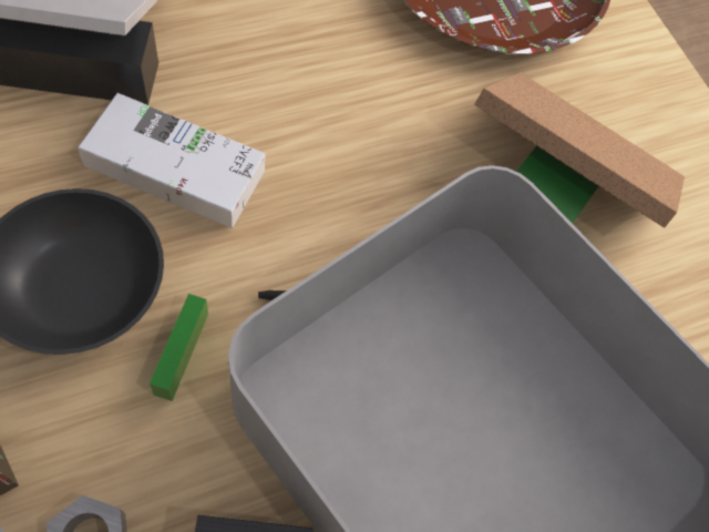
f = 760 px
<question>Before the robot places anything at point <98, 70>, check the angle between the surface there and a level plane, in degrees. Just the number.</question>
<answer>90</answer>
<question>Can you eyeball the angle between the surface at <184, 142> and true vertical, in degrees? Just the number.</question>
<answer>90</answer>
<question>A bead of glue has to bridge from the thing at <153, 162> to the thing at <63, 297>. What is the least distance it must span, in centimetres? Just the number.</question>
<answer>3</answer>
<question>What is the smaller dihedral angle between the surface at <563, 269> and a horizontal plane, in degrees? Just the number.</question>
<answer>90</answer>
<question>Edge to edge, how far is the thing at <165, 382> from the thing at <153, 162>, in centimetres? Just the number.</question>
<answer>6</answer>
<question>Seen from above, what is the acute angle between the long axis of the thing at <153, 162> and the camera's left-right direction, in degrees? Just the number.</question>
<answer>22</answer>
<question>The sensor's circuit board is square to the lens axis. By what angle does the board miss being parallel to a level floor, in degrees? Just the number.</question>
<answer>27</answer>
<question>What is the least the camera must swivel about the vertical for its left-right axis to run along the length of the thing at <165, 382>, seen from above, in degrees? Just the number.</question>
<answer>74</answer>
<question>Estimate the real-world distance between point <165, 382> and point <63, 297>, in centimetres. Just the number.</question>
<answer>10</answer>
